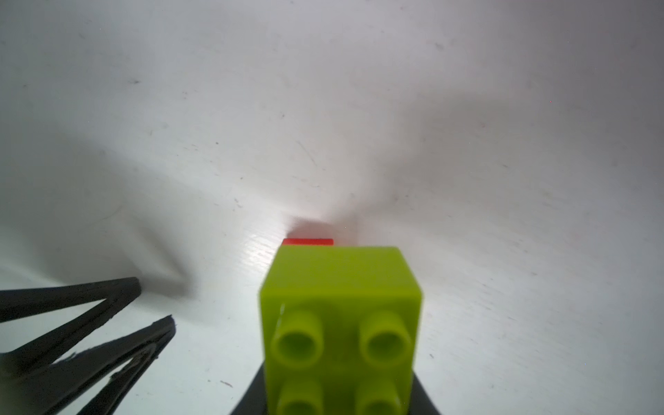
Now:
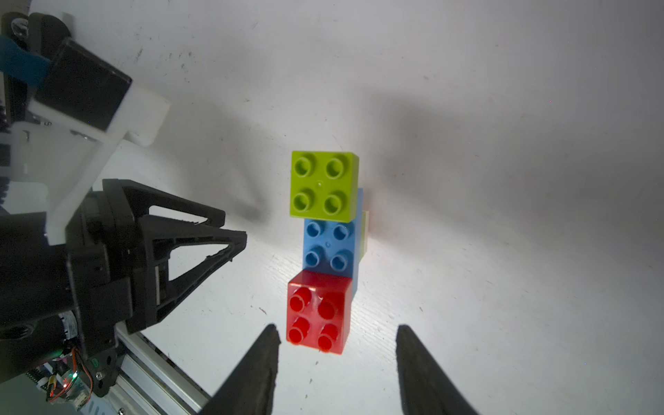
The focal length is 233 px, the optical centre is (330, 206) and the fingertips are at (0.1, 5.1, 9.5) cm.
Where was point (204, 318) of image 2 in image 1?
[143, 401]
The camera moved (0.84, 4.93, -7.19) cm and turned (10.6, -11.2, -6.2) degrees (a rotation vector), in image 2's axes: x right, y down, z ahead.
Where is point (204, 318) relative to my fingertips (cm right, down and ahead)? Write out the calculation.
Match in image 1: (143, 401)
Lens distortion: small
With the camera's turn undone = (143, 401) rotated by (-10.6, 11.2, 6.2) degrees = (163, 429)
Disparity in y = 429 - 318 = 111 px
Pixels from centre = 429 - 206 = 223 px
Depth = (focal length * move down - pixels from centre * move ahead) / disparity = (233 * 4.93 - 223 * (-7.19)) / 111 = (1148.69 - (-1603.37)) / 111 = 2752.06 / 111 = 24.8 cm
Right of the camera ~ -13.4 cm
Down from the camera ~ 11.1 cm
From the fingertips = (right, down, depth) - fingertips = (-13.4, 11.1, 24.8) - (0.1, 5.1, 9.5) = (-13.5, 6.0, 15.3) cm
If I closed now, would that point be between the fingertips? no
